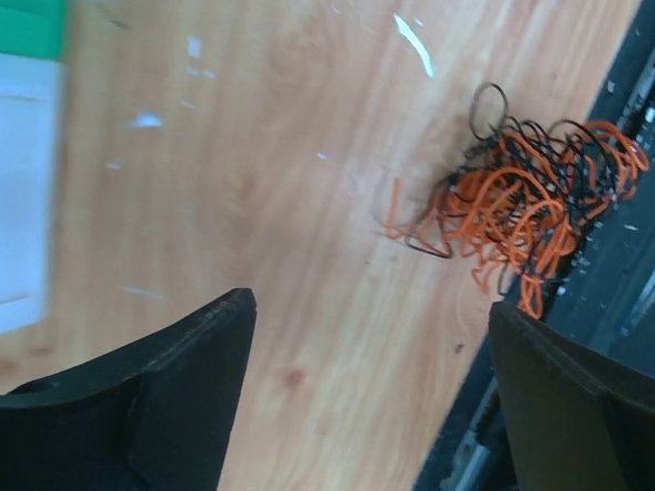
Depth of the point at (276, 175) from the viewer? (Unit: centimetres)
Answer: Looks like 25.8 cm.
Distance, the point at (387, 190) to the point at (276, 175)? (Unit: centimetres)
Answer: Somewhere around 6.1 cm.
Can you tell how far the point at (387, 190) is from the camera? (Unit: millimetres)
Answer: That's 267 mm.
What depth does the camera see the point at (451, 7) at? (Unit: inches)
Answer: Approximately 9.2 in.
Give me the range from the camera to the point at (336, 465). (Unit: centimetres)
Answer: Maybe 34.3 cm.
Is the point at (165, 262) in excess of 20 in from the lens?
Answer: No
